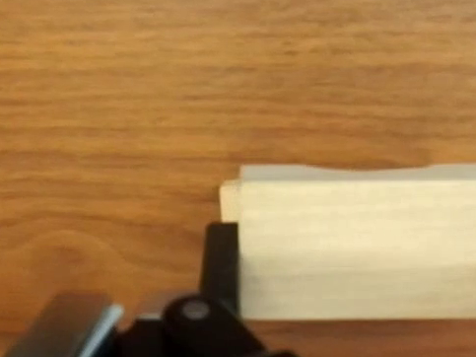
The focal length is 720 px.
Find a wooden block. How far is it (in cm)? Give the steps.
Position in the image: (388, 249)
Opposite edges: (379, 170), (380, 320)
Size in the image = sqrt((380 - 379)**2 + (320 - 170)**2) = 150 px
Real size ~ 3.2 cm
Depth = focal length * real size / size in the image = 720 * 3.2 / 150 = 15.4 cm
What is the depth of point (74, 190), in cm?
21.5
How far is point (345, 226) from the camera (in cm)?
15.2
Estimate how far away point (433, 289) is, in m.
0.153
